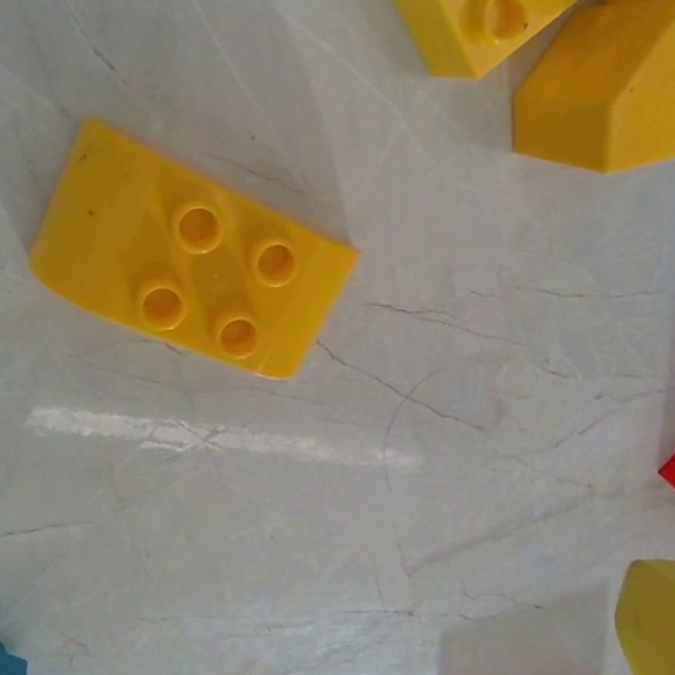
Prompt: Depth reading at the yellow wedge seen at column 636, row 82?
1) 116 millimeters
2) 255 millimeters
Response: 1

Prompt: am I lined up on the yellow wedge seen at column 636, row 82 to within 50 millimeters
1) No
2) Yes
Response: 1

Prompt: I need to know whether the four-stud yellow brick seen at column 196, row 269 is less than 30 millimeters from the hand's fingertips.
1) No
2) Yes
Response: 1

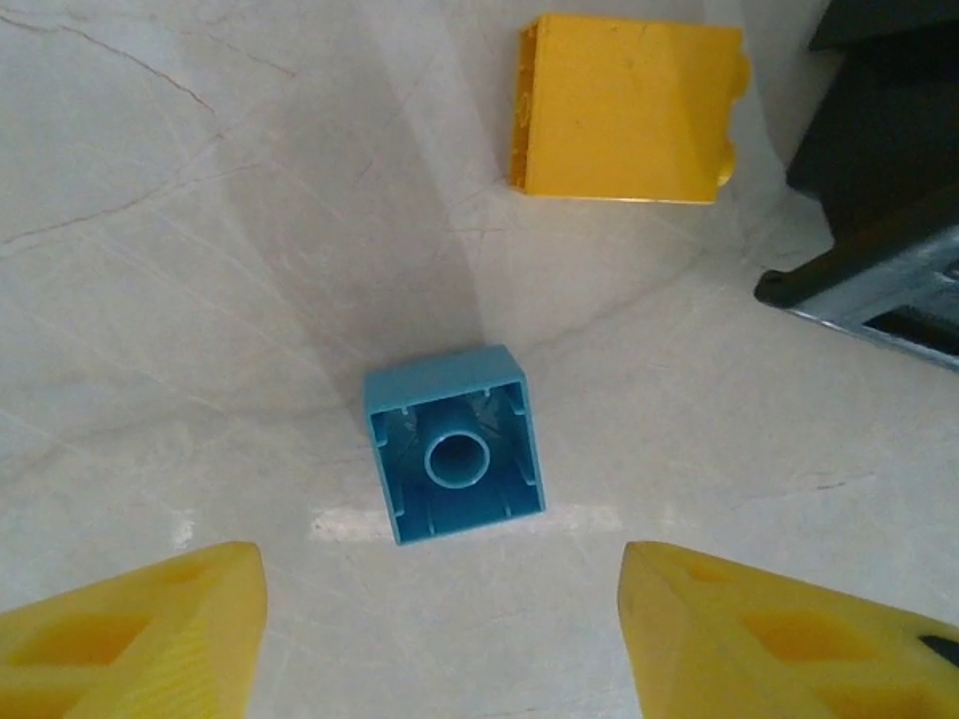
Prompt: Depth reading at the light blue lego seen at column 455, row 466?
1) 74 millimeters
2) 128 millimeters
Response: 2

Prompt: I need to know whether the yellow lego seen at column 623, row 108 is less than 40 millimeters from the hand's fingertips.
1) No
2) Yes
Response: 1

